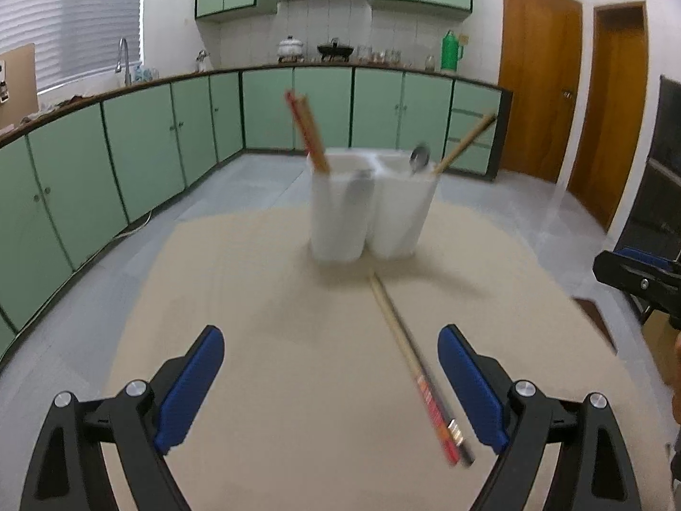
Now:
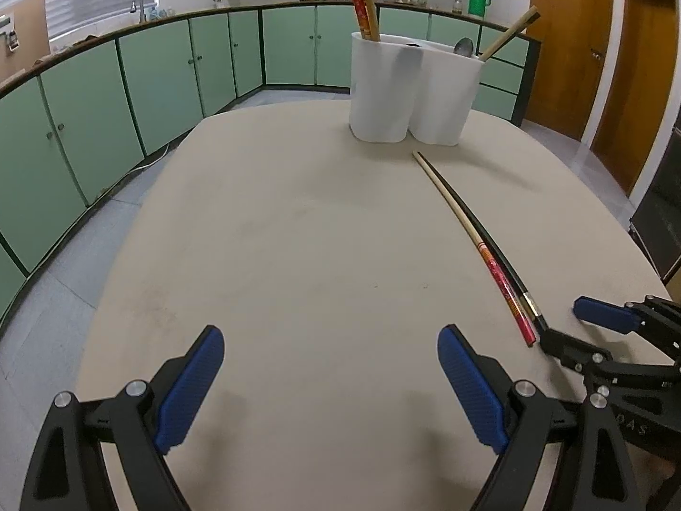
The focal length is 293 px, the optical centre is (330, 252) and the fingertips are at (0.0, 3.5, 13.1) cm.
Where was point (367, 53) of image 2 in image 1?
[319, 188]
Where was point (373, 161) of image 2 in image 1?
[329, 291]
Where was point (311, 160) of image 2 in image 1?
[272, 291]
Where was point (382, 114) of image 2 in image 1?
[336, 240]
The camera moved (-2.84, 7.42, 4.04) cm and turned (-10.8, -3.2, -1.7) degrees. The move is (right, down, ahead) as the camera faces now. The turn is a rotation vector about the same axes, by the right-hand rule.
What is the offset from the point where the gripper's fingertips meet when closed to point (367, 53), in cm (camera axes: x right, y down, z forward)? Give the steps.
In image 1: (319, 188)
Lens distortion: too large to triangulate
Estimated depth ≈ 24.2 cm
Right of the camera ≈ 3.7 cm
Down from the camera ≈ -19.8 cm
From the fingertips = (right, down, depth) − fingertips = (3.7, -19.8, 24.2) − (0.0, 3.5, 13.1) = (3.7, -23.3, 11.1) cm
Would the fingertips close on that exact spot? no
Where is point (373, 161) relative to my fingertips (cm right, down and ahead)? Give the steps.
In image 1: (329, 291)
Lens distortion: small
Without the rotation = (329, 291) rotated by (10.8, 3.2, 1.7) degrees = (345, 236)
Disparity in y = 236 − 161 = 75 px
Pixels from centre = 236 − 252 = -16 px
Depth = (focal length × move down − pixels from centre × move ahead) / disparity = (293 × 7.42 − (-16) × 4.04) / 75 = (2174.06 − (-64.64)) / 75 = 2238.7 / 75 = 29.8 cm
Right of the camera ≈ 4.5 cm
Down from the camera ≈ -9.6 cm
From the fingertips = (right, down, depth) − fingertips = (4.5, -9.6, 29.8) − (0.0, 3.5, 13.1) = (4.5, -13.1, 16.7) cm
Would the fingertips close on that exact spot? no
